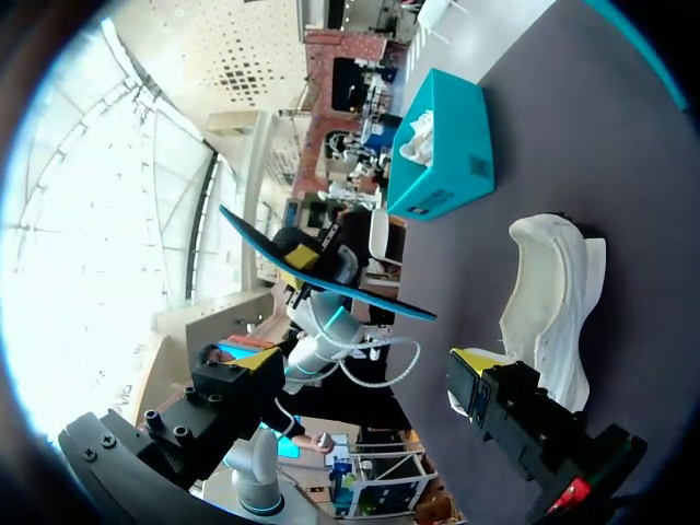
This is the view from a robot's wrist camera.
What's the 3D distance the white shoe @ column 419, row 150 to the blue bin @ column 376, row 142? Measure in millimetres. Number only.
4347
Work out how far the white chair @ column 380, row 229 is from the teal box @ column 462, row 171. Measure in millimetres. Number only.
1462
